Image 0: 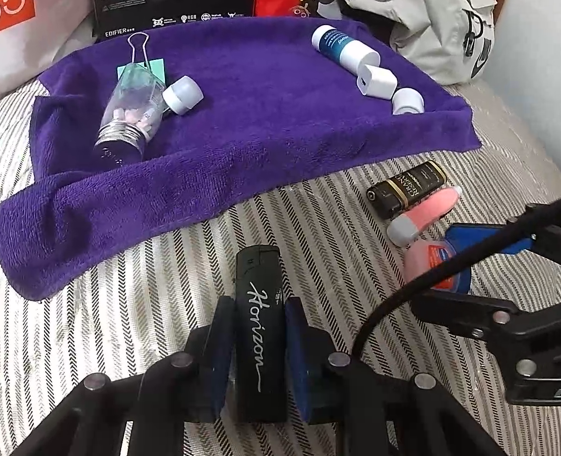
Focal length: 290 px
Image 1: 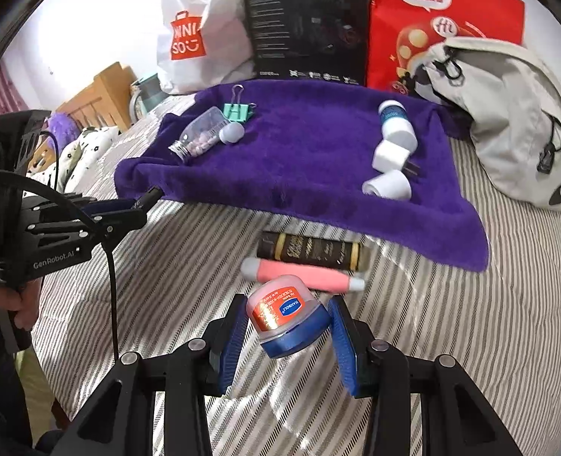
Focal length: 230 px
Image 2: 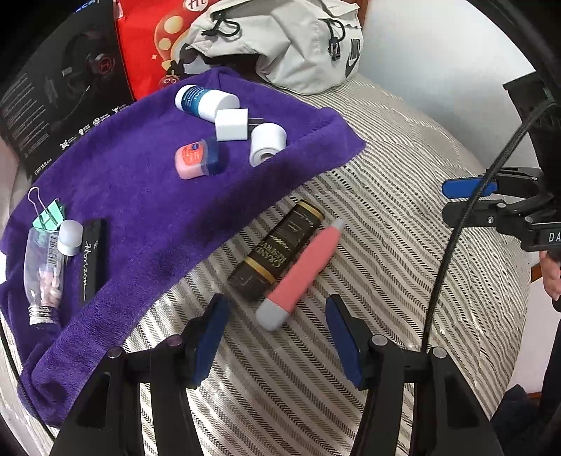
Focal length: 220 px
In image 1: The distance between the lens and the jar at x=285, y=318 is 97 millimetres.
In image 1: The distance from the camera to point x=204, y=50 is 307 millimetres.
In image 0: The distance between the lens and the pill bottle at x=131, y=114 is 143 millimetres.
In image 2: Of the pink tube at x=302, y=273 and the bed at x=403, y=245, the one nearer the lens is the pink tube.
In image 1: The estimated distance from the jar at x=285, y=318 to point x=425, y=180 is 194 millimetres.
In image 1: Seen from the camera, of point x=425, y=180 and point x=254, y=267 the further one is point x=425, y=180.
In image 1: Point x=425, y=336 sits 124 millimetres from the camera.
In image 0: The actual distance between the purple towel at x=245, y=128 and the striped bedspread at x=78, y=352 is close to 169 millimetres.
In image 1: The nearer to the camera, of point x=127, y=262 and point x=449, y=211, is point x=449, y=211.
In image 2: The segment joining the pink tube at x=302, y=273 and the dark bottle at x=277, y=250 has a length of 21 millimetres.
